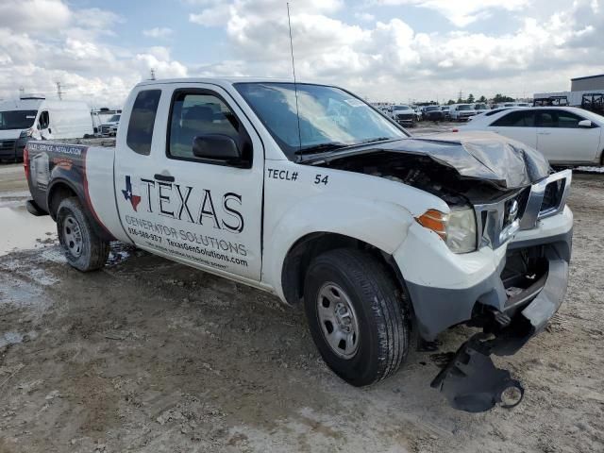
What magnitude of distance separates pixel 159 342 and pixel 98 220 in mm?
1814

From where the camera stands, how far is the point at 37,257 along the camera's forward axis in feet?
20.8

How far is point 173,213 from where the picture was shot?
4133 millimetres

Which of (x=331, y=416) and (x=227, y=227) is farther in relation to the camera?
(x=227, y=227)

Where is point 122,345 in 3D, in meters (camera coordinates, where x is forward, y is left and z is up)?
(3.89, 1.37, -0.91)

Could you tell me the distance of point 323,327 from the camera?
10.7 feet

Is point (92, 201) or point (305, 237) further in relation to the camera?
point (92, 201)

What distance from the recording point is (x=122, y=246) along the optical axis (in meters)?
6.77

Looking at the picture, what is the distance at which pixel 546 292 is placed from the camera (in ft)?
10.4

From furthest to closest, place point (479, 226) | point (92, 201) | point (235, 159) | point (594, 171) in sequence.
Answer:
point (594, 171), point (92, 201), point (235, 159), point (479, 226)

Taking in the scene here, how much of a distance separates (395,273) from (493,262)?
1.74 feet

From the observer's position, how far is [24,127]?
20.1 metres

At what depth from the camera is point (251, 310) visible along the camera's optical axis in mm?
4473

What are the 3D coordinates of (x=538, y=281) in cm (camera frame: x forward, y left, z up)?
(329, -153, -36)

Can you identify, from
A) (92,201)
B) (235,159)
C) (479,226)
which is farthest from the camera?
(92,201)

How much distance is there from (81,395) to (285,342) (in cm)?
144

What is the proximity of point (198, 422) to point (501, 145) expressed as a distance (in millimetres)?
2446

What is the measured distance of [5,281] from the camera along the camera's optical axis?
17.9 ft

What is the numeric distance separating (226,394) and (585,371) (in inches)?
90.7

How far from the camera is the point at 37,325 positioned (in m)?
4.33

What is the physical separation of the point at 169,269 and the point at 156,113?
6.49ft

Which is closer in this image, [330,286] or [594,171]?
[330,286]

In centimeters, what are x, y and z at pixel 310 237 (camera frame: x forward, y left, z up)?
(322, -6, -7)
